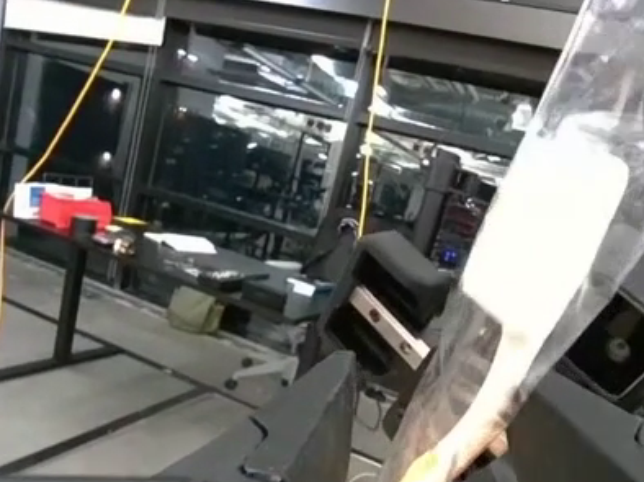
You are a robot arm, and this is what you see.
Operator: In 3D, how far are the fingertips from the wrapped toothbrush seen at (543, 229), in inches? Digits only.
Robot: 1.7
